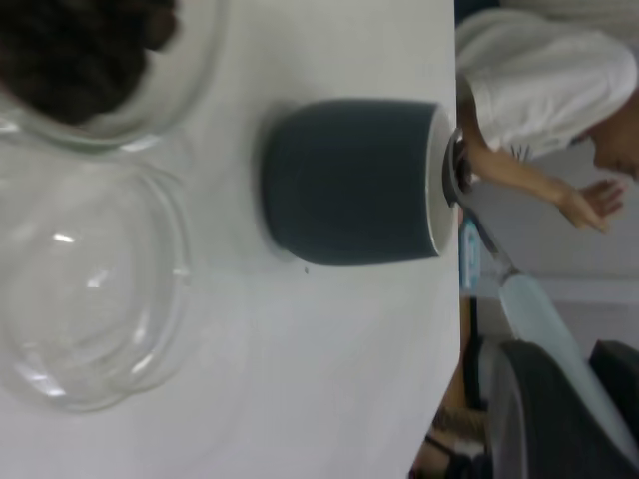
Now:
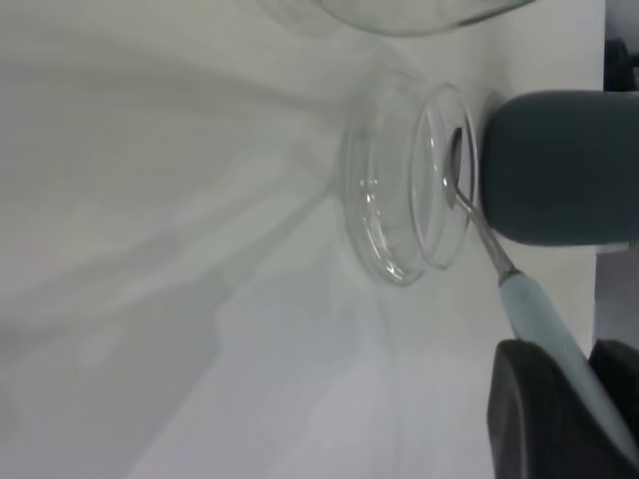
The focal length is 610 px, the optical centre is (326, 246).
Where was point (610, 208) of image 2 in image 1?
[390, 233]
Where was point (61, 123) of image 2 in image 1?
out of view
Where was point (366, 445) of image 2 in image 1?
out of view
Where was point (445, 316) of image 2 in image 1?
[228, 370]
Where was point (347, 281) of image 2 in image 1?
[38, 419]
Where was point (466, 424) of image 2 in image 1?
[277, 459]
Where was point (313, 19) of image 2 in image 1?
out of view
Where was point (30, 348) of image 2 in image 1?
out of view
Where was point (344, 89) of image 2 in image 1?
out of view
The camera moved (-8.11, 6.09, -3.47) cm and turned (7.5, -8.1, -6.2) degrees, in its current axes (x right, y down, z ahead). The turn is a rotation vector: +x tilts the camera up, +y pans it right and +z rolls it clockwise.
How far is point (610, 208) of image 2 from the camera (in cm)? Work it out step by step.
Match in image 1: (390, 233)
Lens distortion: small
Without the rotation = (390, 233) rotated by (-7.5, 8.1, 6.2) degrees = (476, 326)
Disparity in x = 476 − 610 = -134 px
Pixels from centre = 476 − 326 = 150 px
Depth = (focal length × move right − pixels from centre × move ahead) ÷ disparity = (610 × (-8.11) − 150 × (-3.47)) ÷ (-134) = (-4947.1 − (-520.5)) ÷ (-134) = -4426.6 ÷ (-134) = 33.0 cm
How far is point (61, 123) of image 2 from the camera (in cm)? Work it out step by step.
Match in image 1: out of view, so can't triangulate
Depth ≈ 13.0 cm
